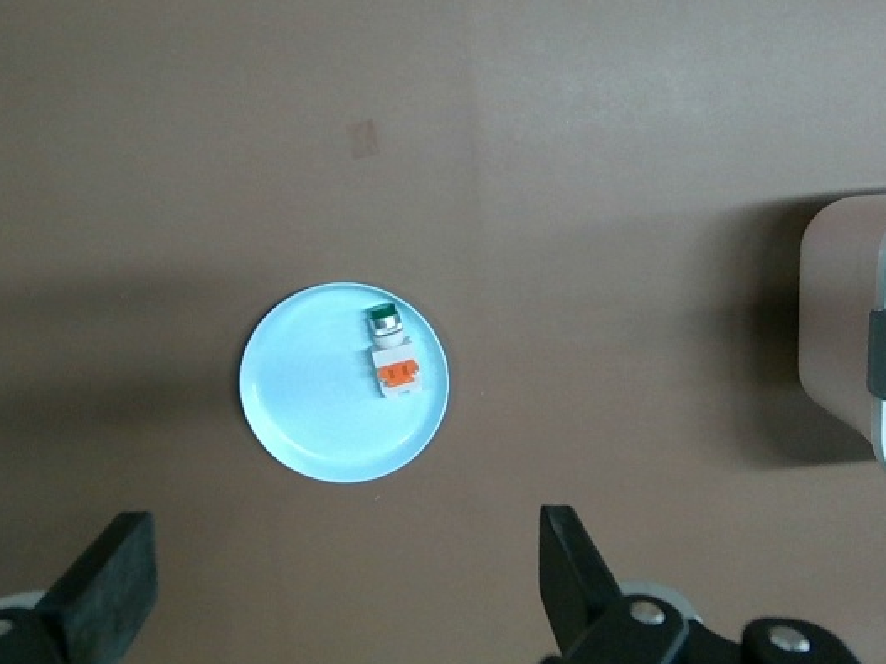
Side of the blue plate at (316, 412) with respect to the end effector: left or right?
a) left b) right
Answer: a
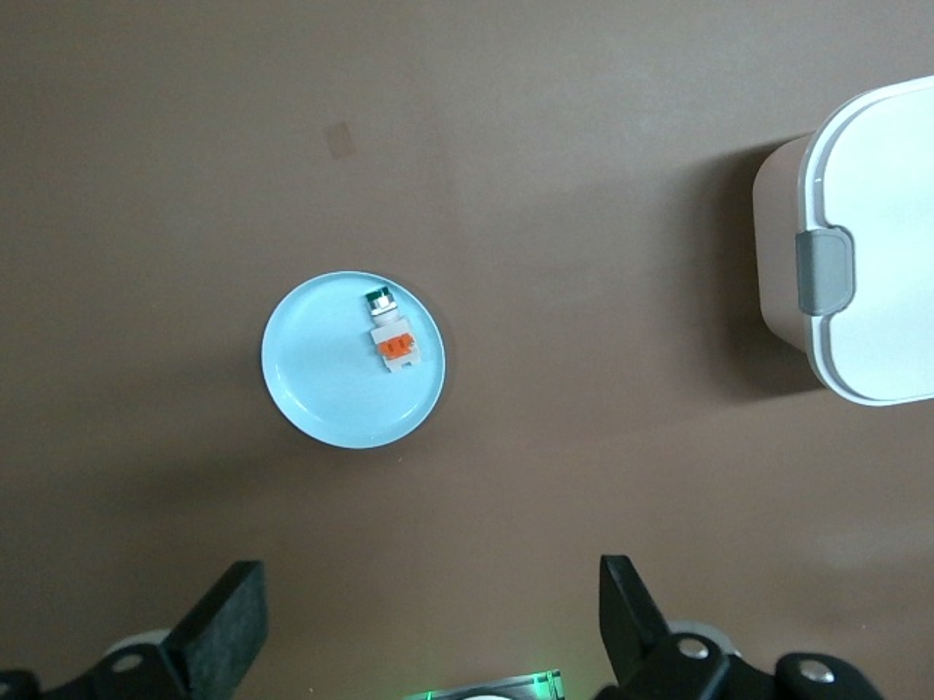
Side of the blue plate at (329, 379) with respect to the end effector: left or right?
a) right b) left
Answer: b
